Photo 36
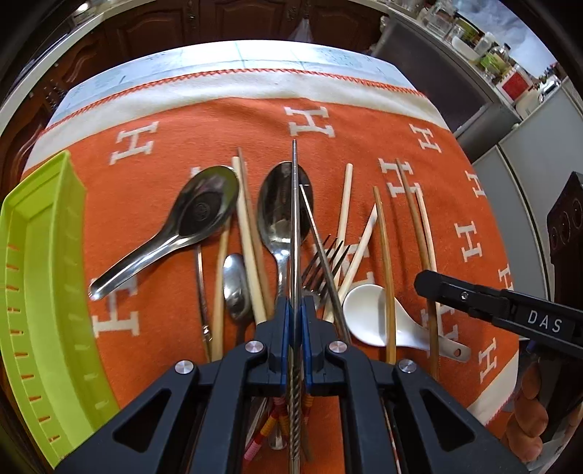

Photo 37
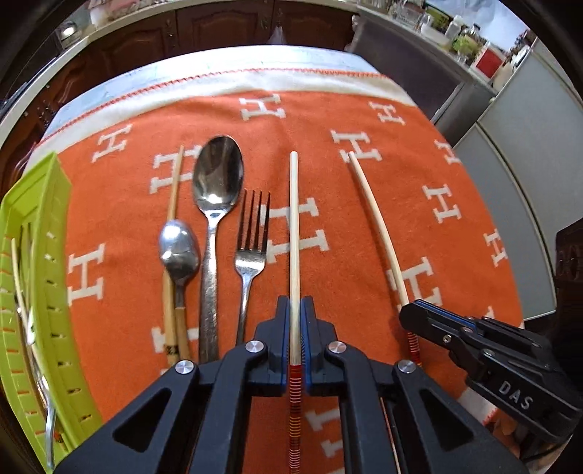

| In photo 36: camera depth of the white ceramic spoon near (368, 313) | 15 cm |
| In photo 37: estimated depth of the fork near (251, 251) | 15 cm |
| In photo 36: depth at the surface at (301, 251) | 16 cm |
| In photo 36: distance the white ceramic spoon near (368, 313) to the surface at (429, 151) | 23 cm |
